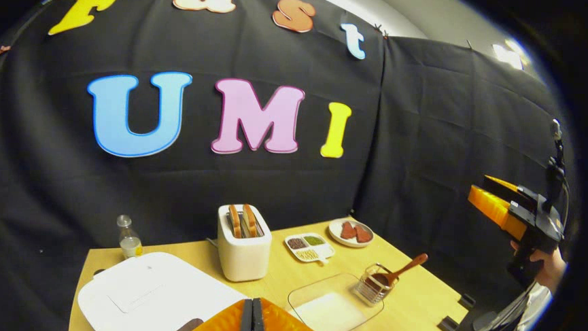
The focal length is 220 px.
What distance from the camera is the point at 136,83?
0.498 m

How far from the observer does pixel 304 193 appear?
37.10 inches

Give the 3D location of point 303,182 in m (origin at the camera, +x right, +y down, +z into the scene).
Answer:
(0.041, 0.081, 0.926)

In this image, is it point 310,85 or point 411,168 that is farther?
point 411,168

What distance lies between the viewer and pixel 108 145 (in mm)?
480

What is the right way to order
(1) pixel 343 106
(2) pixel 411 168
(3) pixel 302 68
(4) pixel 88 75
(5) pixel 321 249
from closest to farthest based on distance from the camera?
1. (4) pixel 88 75
2. (5) pixel 321 249
3. (3) pixel 302 68
4. (1) pixel 343 106
5. (2) pixel 411 168

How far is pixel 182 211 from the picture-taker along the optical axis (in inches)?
26.20

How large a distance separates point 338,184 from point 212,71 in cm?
77.5

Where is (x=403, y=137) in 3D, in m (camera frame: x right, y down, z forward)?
(0.607, -0.193, 1.092)

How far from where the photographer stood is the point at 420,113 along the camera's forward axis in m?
1.156

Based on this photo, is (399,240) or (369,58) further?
(399,240)

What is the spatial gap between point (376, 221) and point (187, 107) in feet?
3.388

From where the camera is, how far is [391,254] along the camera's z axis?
2.508ft

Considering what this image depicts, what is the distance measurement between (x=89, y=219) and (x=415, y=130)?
5.282 ft

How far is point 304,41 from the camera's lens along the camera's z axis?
2.629 ft

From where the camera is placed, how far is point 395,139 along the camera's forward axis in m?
1.064

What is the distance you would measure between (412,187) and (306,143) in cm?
75.0
